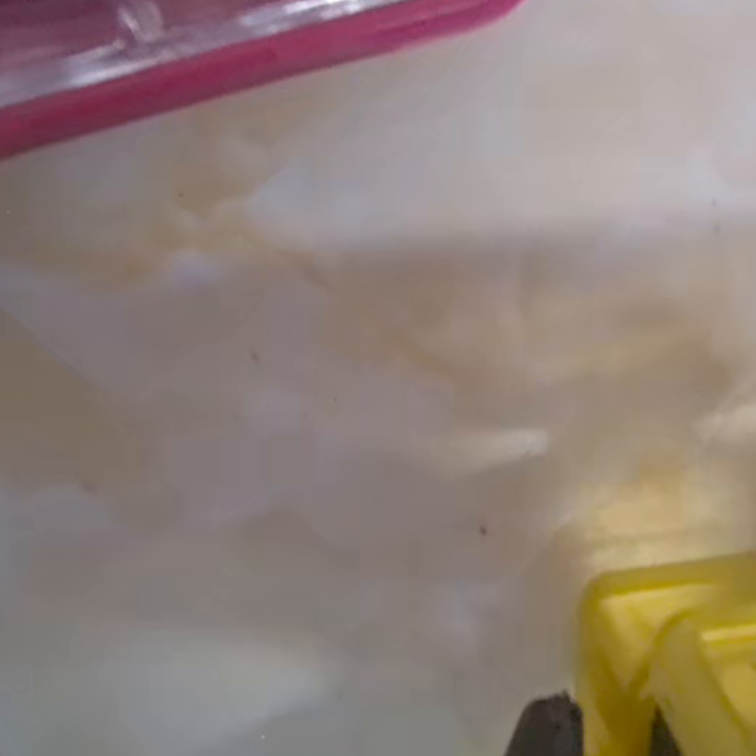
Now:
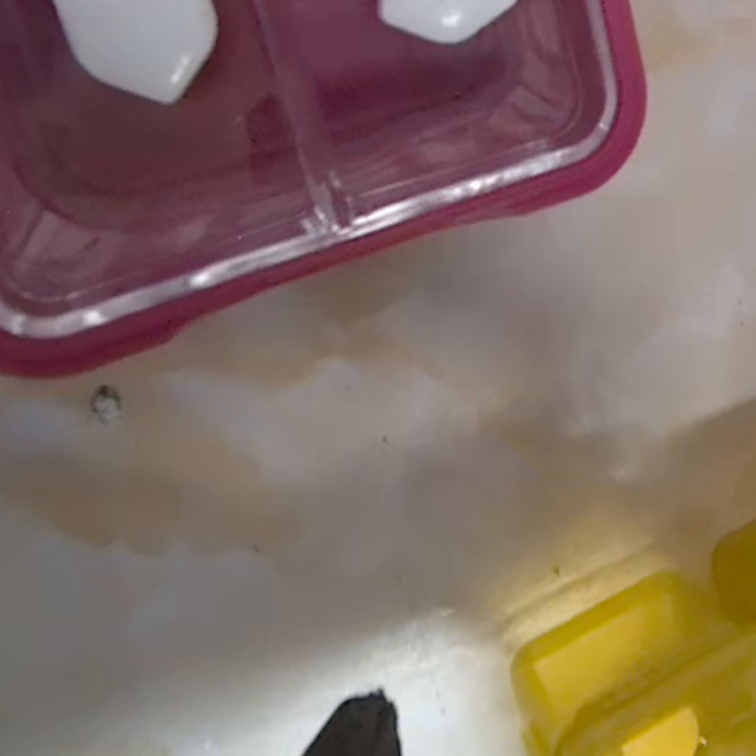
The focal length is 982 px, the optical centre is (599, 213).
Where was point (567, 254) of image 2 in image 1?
[487, 134]
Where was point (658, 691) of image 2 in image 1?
moved
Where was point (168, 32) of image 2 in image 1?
out of view
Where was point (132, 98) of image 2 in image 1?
out of view
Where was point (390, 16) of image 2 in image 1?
out of view
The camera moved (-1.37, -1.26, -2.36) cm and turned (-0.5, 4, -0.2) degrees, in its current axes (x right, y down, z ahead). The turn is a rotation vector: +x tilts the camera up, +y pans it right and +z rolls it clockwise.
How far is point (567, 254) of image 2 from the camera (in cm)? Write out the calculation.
In image 1: (487, 134)
Lens distortion: small
Corrected for the turn = (487, 134) rotated by (0.5, -4, 0.2) degrees = (417, 124)
Shift in x = 417 − 567 = -150 px
Pixels from centre = 417 − 599 = -182 px
Depth = (focal length × move right − pixels from centre × move ahead) / shift = (982 × (-1.37) − (-182) × (-2.36)) / (-150) = (-1345.34 − 429.52) / (-150) = -1774.86 / (-150) = 11.8 cm
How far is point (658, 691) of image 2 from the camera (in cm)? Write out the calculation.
In image 1: it moved, so can't triangulate
Depth by eye ≈ 11.1 cm
